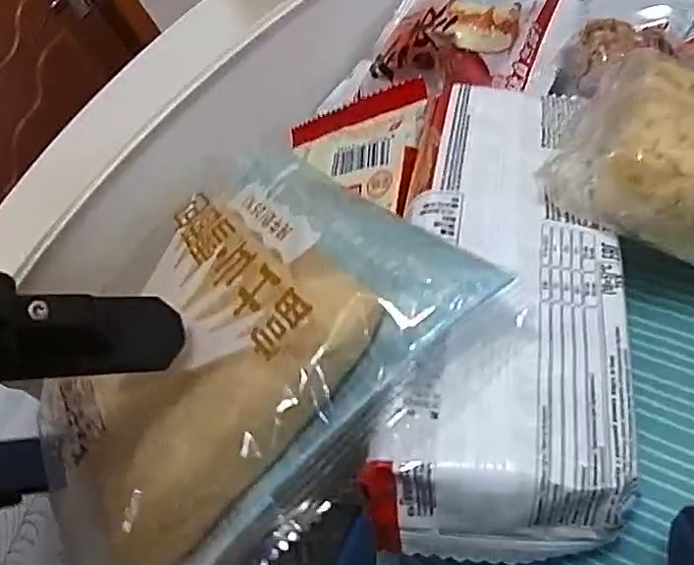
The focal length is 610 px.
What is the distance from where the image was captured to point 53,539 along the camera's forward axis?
0.27 m

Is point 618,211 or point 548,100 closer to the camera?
point 618,211

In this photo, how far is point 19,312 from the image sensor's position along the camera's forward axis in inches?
4.74

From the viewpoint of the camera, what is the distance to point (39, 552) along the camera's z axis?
270 millimetres

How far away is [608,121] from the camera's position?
15.4 centimetres

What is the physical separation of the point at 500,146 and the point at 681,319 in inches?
2.99

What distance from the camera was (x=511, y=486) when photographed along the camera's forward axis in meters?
0.11

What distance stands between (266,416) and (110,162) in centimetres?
17.5

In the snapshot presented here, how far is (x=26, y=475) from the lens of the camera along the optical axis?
0.17 metres

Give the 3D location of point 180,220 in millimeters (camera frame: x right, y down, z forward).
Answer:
(-60, -22, 208)

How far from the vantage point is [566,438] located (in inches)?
4.52

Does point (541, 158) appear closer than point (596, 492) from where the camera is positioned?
No

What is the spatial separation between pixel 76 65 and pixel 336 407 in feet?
7.17

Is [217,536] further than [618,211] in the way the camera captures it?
No

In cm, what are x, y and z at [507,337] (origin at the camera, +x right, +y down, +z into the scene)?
(3.5, 1.2, 12.9)

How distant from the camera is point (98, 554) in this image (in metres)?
0.14

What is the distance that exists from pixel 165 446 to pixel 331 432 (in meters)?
0.04

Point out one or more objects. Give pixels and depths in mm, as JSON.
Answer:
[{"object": "white packet", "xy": [529, 352], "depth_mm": 126}]
